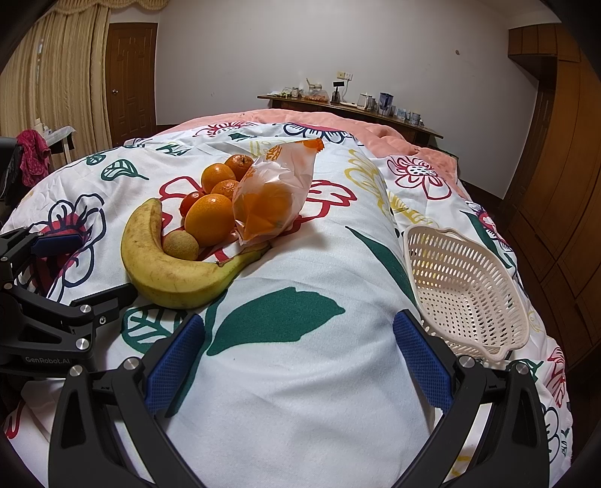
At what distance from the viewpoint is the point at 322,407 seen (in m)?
0.066

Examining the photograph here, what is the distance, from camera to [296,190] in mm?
141

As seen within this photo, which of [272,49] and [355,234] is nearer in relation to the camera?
[355,234]

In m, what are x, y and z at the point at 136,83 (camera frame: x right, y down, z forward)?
(-2.472, -2.524, 2.192)

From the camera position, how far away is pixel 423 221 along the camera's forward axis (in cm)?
34.8

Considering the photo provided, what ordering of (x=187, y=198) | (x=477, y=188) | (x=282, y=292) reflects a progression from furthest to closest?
1. (x=477, y=188)
2. (x=187, y=198)
3. (x=282, y=292)

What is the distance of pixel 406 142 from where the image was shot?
35.78 inches

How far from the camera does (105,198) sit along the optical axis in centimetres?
16.3

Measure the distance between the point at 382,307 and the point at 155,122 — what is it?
14.545 feet

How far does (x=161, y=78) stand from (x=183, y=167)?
13.298 ft

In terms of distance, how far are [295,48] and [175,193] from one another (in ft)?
9.774

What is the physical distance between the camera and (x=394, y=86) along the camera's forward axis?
2042 mm

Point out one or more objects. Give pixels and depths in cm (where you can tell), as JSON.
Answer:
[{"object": "cream perforated basket", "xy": [466, 293], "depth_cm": 25.9}, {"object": "door", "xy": [130, 75]}, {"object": "wooden sideboard", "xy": [349, 109], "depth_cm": 199.7}, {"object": "yellow banana", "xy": [169, 263], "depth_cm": 12.4}]

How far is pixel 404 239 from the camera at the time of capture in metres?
0.235

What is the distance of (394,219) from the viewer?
36.7 cm

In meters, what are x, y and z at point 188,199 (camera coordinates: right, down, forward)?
(-0.097, -0.043, 0.186)

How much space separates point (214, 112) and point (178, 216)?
3.439 m

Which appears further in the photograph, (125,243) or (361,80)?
(361,80)
